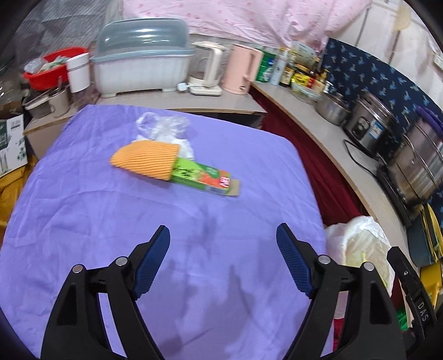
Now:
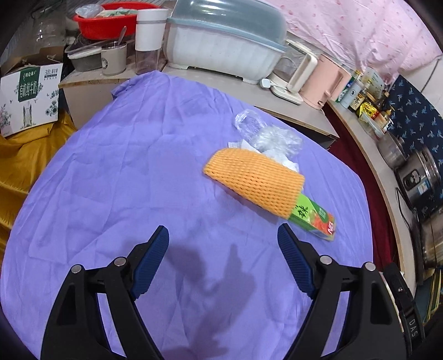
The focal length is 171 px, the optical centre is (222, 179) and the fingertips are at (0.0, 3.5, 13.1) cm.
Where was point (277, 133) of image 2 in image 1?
[165, 121]
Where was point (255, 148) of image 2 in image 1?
[148, 137]
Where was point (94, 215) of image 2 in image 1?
[51, 206]
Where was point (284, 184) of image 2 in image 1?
[162, 154]
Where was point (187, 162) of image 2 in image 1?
[103, 161]
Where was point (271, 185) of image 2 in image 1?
[151, 158]
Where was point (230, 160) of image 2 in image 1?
[125, 151]
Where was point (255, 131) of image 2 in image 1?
[151, 126]
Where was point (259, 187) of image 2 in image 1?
[143, 162]
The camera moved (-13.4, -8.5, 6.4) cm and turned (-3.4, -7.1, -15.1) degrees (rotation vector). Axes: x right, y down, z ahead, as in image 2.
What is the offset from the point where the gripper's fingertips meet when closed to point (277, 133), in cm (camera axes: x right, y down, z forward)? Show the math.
In image 1: (165, 121)
Lens distortion: too large to triangulate
Depth ≈ 26.6 cm
Right of the camera ≈ 9.2 cm
Down from the camera ≈ -7.6 cm
Offset = (right, down, depth) − fingertips = (9.2, -7.6, 26.6) − (0.0, 3.5, 13.1) = (9.2, -11.1, 13.5) cm
Between the fingers? no
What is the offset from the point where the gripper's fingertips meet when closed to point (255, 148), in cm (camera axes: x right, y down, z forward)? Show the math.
In image 1: (148, 137)
Lens distortion: too large to triangulate
Depth ≈ 27.4 cm
Right of the camera ≈ 5.6 cm
Down from the camera ≈ -5.2 cm
Offset = (right, down, depth) − fingertips = (5.6, -5.2, 27.4) − (0.0, 3.5, 13.1) = (5.6, -8.7, 14.3) cm
Between the fingers? no
